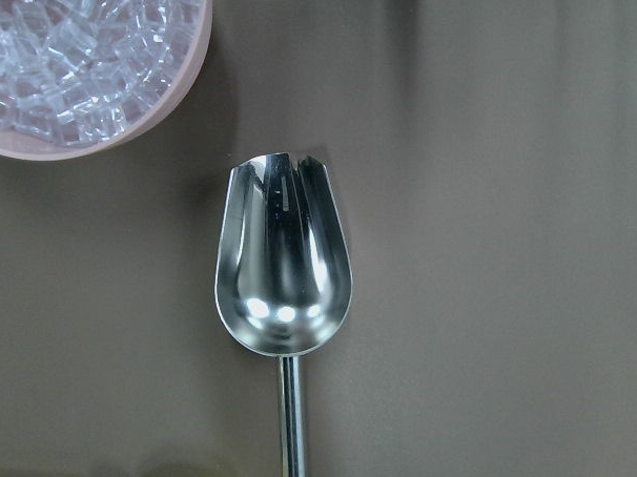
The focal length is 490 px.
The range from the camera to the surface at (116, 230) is 15.2 inches.
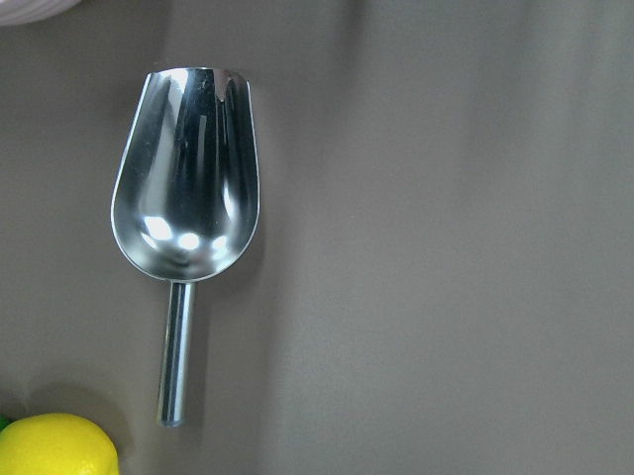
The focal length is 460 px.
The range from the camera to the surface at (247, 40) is 12.5 inches.
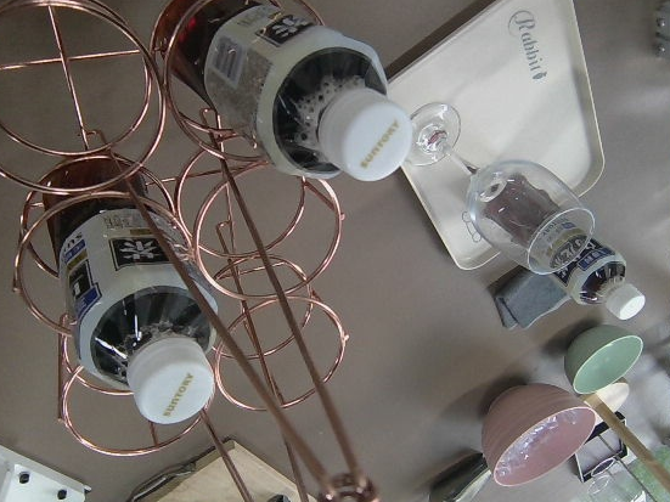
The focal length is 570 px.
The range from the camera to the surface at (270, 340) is 26.6 inches.
